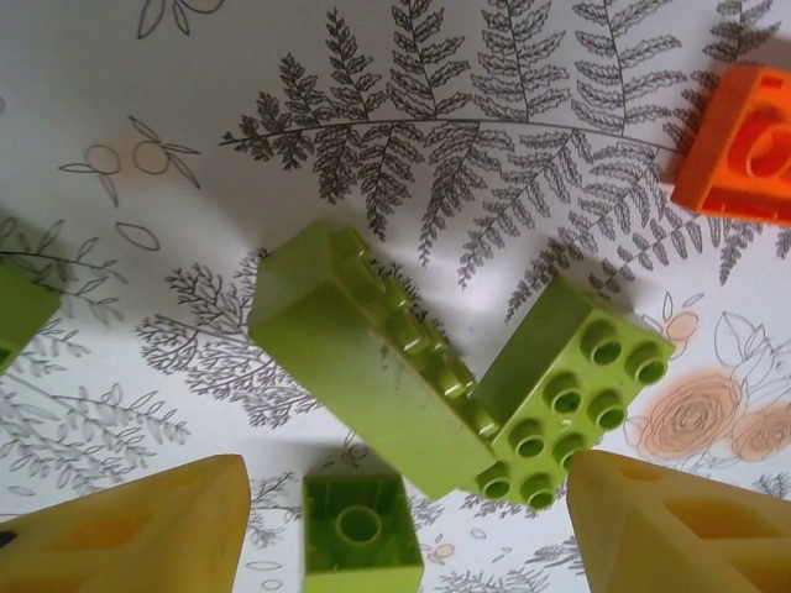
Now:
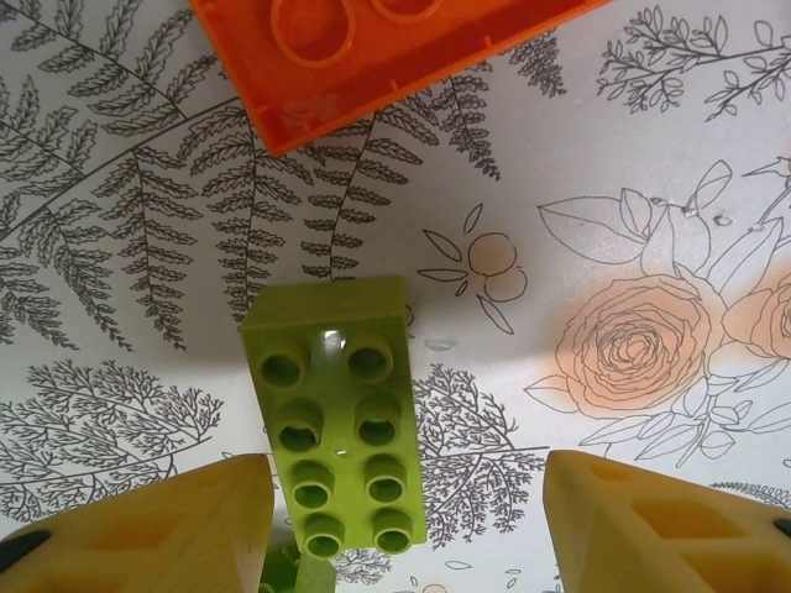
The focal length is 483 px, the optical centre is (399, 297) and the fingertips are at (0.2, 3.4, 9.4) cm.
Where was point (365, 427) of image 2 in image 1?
[609, 414]
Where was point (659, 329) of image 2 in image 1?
[710, 413]
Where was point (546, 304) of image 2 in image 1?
[681, 370]
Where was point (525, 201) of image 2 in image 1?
[721, 305]
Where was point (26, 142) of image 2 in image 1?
[515, 70]
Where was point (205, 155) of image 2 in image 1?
[609, 166]
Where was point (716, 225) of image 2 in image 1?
[775, 367]
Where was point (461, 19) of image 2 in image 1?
out of view
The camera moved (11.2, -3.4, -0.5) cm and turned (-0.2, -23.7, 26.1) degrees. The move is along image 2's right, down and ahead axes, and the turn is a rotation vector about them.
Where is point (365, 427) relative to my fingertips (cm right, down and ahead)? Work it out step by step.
In image 1: (609, 414)
Lens distortion: small
Corrected for the turn = (609, 414) rotated by (0.2, 23.7, -26.1) degrees = (961, 256)
Parallax in x = 961 - 365 = 596 px
Pixels from centre = 961 - 399 = 562 px
Depth = (focal length * move right - pixels from centre * move ahead) / parallax = (483 * 11.2 - 562 * (-0.5)) / 596 = (5409.6 - (-281)) / 596 = 5690.6 / 596 = 9.5 cm
Right of the camera = (x - centre x) * depth / focal length = (365 - 399) * 9.5 / 483 = -0.7 cm
Down from the camera = (y - centre y) * depth / focal length = (427 - 297) * 9.5 / 483 = 2.6 cm
Offset = (right, down, depth) - fingertips = (-0.7, 2.6, 9.5) - (0.2, 3.4, 9.4) = (-0.9, -0.8, 0.1) cm
Between the fingers? maybe
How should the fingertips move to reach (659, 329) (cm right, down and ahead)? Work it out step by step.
In image 1: (710, 413)
Lens distortion: small
Corrected for the turn = (710, 413) rotated by (0.2, 23.7, -26.1) degrees = (1159, 182)
Parallax in x = 1159 - 659 = 500 px
Pixels from centre = 1159 - 399 = 760 px
Depth = (focal length * move right - pixels from centre * move ahead) / parallax = (483 * 11.2 - 760 * (-0.5)) / 500 = (5409.6 - (-380)) / 500 = 5789.6 / 500 = 11.6 cm
Right of the camera = (x - centre x) * depth / focal length = (659 - 399) * 11.6 / 483 = 6.2 cm
Down from the camera = (y - centre y) * depth / focal length = (329 - 297) * 11.6 / 483 = 0.8 cm
Offset = (right, down, depth) - fingertips = (6.2, 0.8, 11.6) - (0.2, 3.4, 9.4) = (6.0, -2.6, 2.2) cm
Between the fingers? no
